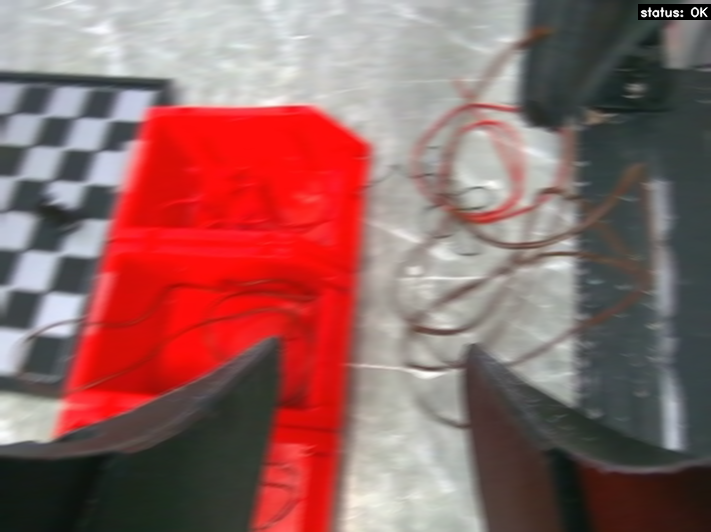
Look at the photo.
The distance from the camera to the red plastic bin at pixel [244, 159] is 43.0 cm.
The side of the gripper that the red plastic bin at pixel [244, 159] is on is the left.
